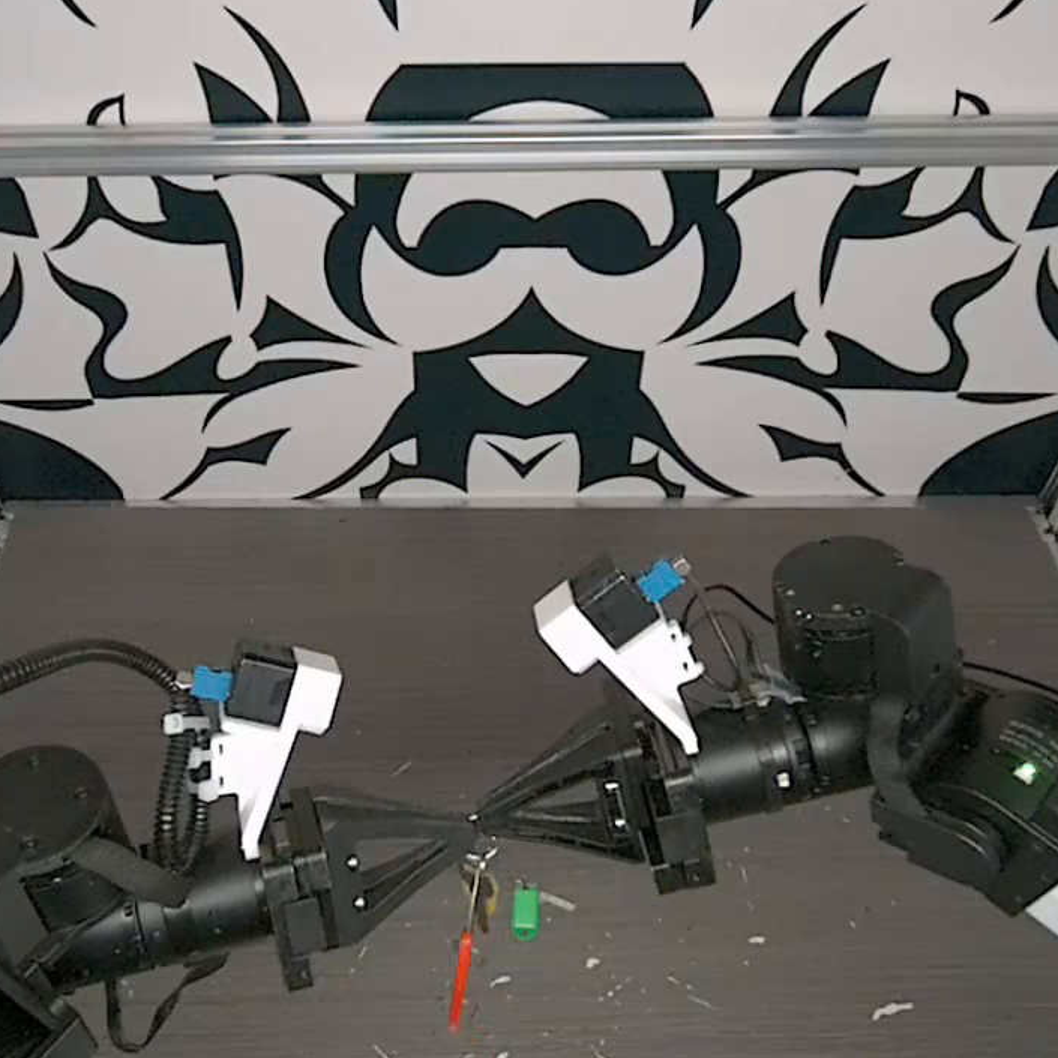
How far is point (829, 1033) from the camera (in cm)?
86.8
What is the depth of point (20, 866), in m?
0.428
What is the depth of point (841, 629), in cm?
46.8
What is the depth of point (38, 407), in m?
1.192
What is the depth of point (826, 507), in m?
1.254
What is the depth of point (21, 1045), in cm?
45.3
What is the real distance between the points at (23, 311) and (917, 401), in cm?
90.3
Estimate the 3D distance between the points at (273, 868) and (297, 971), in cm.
5.0
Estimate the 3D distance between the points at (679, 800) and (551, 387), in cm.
74.4
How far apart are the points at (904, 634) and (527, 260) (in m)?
0.705
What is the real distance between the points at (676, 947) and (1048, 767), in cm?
50.1
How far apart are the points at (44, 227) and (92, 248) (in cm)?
4.4
